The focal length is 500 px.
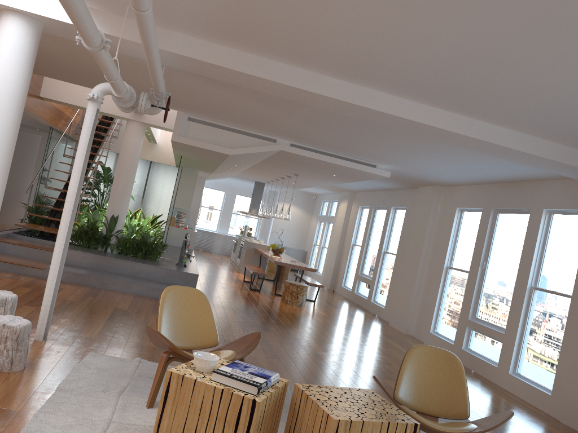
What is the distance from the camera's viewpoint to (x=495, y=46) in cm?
314

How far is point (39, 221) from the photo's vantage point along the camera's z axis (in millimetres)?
8744

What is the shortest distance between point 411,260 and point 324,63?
230 inches

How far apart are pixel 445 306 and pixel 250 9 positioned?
20.6 ft

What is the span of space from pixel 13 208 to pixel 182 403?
11186 mm

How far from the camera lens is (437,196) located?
8.96 meters

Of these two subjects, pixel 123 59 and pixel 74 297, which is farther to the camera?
pixel 74 297

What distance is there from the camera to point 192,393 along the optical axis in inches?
104

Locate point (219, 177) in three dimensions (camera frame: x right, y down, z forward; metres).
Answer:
(-2.02, -1.14, 14.50)

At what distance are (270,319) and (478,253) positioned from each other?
327 centimetres

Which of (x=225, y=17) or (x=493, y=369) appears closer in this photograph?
(x=225, y=17)

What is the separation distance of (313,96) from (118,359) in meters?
2.87

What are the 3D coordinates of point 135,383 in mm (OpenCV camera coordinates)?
(-1152, 1259, 3764)

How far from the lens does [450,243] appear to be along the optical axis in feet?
27.4

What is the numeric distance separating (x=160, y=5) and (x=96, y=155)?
715cm

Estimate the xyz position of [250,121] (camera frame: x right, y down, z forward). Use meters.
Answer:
(-0.53, -1.30, 6.85)

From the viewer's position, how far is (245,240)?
517 inches

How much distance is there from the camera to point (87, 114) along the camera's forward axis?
14.1 feet

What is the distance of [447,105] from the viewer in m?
4.54

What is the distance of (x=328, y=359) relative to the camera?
19.1 feet

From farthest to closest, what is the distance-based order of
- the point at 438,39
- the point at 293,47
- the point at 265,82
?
the point at 265,82 > the point at 293,47 > the point at 438,39

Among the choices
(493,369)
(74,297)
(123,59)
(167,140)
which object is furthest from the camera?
(167,140)

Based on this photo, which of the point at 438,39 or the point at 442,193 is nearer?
the point at 438,39
